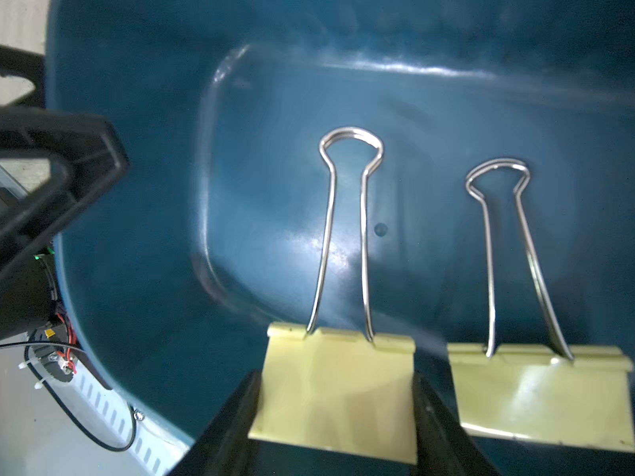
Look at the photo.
Which is at a greater distance from the camera, the surface at (29, 209) or the surface at (72, 262)?
surface at (72, 262)
Let me know whether the surface at (460, 311) is farther from the camera than 20 centimetres. Answer yes or no.
no
Can you tell how far the surface at (599, 214) is from the camera (centimeters)? Number only.
9.1
How far is it from the surface at (460, 311) over to the surface at (72, 262) (centimeters)? Number only.
16.3
Please tell me the depth of the surface at (257, 88) as seen from the camera. (Unit: centimeters) Number only.
13.4
